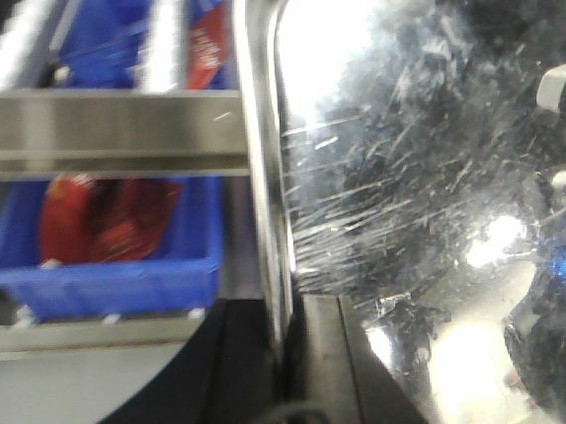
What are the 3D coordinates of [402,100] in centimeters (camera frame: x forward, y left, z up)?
(16.3, -4.0, 3.8)

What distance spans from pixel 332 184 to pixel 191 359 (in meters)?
0.086

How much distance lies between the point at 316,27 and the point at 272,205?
0.195 ft

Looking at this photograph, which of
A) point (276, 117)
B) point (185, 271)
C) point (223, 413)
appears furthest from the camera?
point (185, 271)

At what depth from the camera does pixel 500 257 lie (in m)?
0.179

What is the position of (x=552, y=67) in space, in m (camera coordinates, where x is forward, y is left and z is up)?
(0.174, -0.096, 0.052)

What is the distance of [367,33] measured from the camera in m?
0.156

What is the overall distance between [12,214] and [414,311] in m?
0.827

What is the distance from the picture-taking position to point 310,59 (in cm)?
15.0

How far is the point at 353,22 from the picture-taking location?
0.500ft

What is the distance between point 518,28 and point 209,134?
11.93 inches

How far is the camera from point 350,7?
0.497ft

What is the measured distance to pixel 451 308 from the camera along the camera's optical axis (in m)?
0.178

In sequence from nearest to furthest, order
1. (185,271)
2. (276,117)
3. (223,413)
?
1. (223,413)
2. (276,117)
3. (185,271)

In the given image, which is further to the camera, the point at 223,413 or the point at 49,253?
the point at 49,253

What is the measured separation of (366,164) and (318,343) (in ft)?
0.274

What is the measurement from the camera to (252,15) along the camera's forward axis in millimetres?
135

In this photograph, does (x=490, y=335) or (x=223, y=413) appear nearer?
(x=223, y=413)

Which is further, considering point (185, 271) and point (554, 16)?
point (185, 271)

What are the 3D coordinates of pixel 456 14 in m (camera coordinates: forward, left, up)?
(0.161, -0.057, 0.066)

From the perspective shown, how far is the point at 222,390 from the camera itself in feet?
0.259

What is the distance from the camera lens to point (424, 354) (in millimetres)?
179

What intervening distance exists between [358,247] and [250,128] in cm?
5.9
